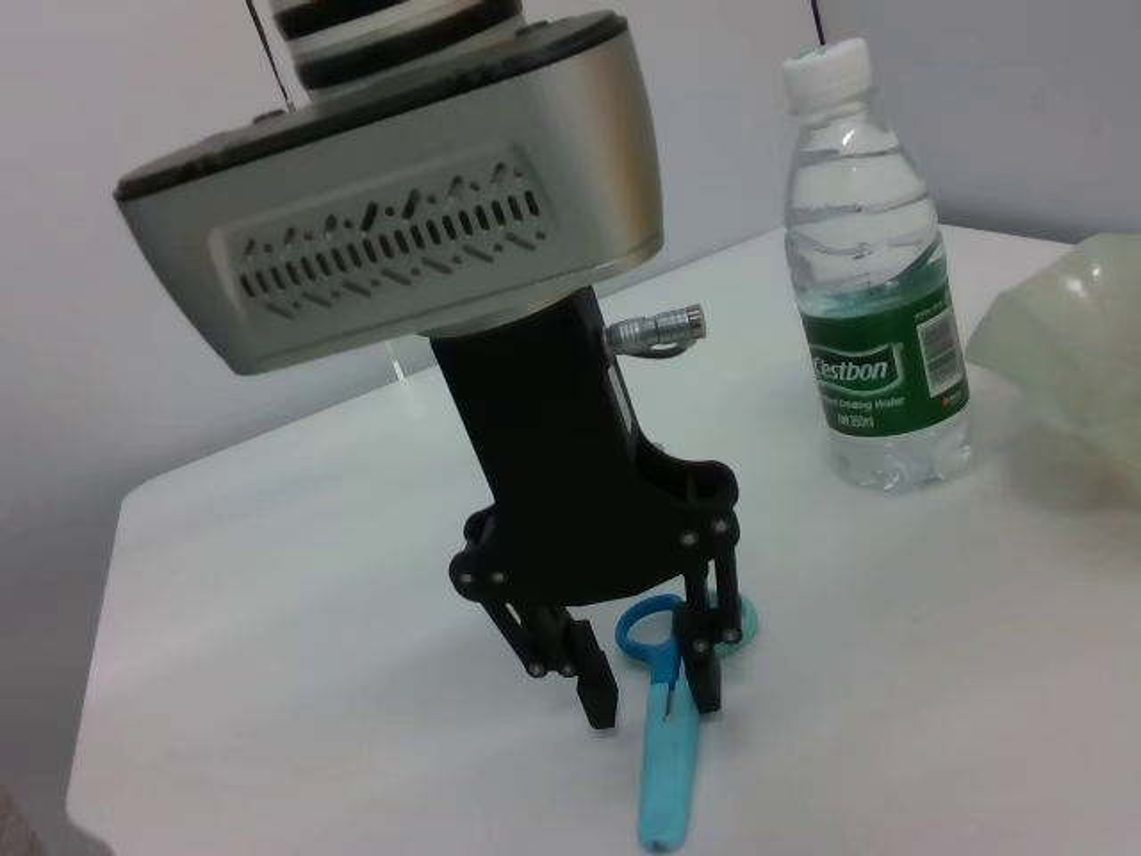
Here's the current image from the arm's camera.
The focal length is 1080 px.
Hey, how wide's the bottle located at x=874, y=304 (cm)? 5.9 centimeters
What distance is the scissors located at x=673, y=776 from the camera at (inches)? 13.1 inches
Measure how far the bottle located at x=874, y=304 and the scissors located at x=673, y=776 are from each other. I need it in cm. 19.5 centimeters
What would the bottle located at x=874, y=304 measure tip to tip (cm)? 17.7 centimeters
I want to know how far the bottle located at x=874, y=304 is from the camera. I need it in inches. 16.4 inches
